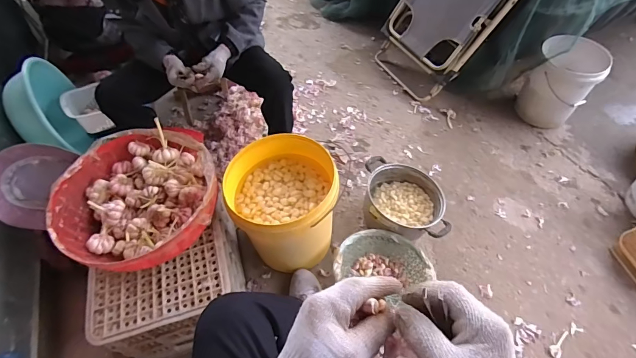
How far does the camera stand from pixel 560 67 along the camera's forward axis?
77.40 inches

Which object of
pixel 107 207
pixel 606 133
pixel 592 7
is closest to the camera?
pixel 107 207

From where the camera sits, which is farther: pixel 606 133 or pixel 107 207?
pixel 606 133

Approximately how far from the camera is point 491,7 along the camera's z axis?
192.7 centimetres

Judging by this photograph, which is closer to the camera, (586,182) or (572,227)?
(572,227)

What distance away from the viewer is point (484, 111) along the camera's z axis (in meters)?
2.37

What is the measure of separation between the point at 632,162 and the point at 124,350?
2.72 m

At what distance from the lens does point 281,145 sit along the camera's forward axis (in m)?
1.12

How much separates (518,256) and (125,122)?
69.56 inches

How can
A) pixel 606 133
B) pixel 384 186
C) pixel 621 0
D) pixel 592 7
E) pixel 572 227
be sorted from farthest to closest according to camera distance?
pixel 606 133
pixel 621 0
pixel 592 7
pixel 572 227
pixel 384 186

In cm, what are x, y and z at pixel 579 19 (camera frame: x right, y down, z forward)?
(143.5, -87.4, 197.5)

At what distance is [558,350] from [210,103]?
197.8 cm

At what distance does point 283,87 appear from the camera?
1324 mm

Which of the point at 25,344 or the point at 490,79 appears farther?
the point at 490,79

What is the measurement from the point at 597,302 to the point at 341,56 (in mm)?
2030

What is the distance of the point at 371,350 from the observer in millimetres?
336

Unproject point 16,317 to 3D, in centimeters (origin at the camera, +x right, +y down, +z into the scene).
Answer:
(-94.8, 43.5, 113.1)

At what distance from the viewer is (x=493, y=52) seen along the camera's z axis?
2.11m

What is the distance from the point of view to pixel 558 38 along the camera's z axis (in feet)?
6.72

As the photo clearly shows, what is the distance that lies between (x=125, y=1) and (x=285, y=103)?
587mm

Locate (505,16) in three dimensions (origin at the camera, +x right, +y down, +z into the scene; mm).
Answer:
(1011, -880, 1944)

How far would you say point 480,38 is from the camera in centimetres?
197.6

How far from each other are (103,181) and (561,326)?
1.68 metres
